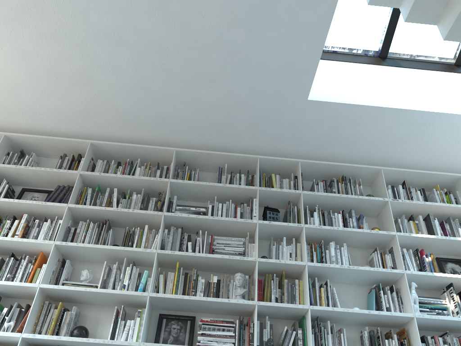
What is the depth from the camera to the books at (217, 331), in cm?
315.9
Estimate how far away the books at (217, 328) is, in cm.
317.4
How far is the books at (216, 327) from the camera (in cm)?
319.0
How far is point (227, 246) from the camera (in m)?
3.599
